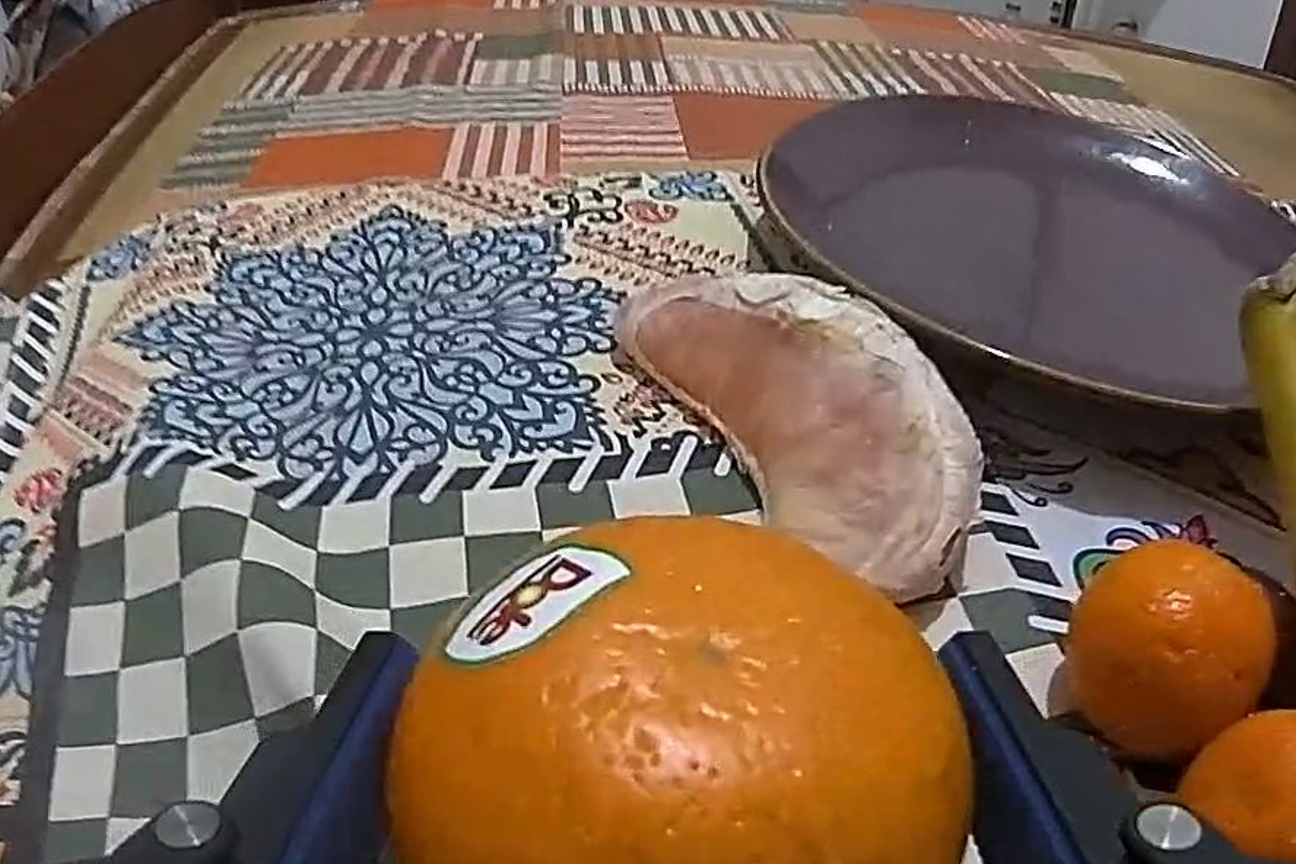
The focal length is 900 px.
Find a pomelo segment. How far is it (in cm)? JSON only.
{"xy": [825, 423], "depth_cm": 17.7}
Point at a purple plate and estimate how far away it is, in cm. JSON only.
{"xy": [1031, 251], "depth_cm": 26.2}
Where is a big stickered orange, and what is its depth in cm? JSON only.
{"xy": [680, 790], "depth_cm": 7.3}
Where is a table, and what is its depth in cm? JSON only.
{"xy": [330, 351], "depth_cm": 21.6}
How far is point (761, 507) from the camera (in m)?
0.18
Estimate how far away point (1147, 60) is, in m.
1.27
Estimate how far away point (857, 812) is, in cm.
7.5
